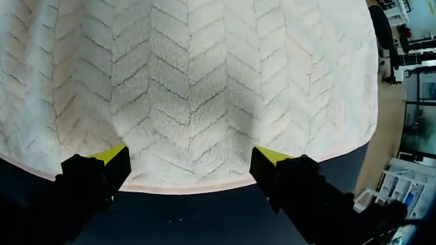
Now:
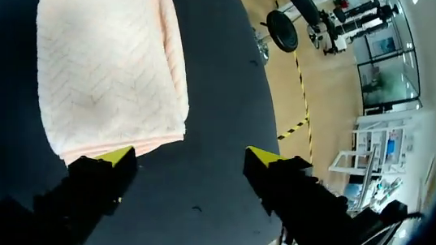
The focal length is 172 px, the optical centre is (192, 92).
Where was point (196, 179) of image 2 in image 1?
[280, 218]
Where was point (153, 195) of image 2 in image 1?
[222, 234]
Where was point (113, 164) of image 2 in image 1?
on the gripper
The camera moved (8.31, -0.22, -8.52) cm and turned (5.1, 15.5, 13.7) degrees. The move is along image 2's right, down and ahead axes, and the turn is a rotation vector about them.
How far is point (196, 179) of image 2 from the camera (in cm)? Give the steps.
Same point in image 1: (280, 218)
Lens distortion: too large to triangulate
Depth by eye ≈ 22.5 cm
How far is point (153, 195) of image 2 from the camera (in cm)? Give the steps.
Same point in image 1: (222, 234)
Lens distortion: too large to triangulate
Depth by eye ≈ 19.9 cm
